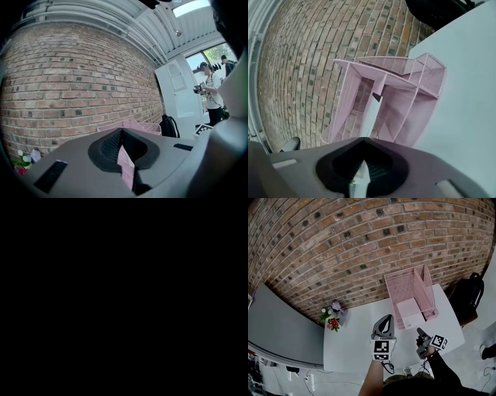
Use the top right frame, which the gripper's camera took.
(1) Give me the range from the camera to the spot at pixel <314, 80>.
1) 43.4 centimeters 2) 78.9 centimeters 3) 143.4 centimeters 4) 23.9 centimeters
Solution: 1) 43.4 centimeters
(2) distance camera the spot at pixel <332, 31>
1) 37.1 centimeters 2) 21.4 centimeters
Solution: 1) 37.1 centimeters
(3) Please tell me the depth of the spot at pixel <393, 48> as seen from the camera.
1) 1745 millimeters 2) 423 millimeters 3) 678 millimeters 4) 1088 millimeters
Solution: 2) 423 millimeters
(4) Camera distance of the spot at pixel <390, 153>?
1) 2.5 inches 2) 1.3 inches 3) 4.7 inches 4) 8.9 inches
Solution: 1) 2.5 inches
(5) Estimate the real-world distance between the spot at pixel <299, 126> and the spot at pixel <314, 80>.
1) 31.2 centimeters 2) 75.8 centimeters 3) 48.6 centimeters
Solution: 3) 48.6 centimeters
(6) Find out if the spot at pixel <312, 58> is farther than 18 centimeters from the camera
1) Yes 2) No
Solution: 1) Yes
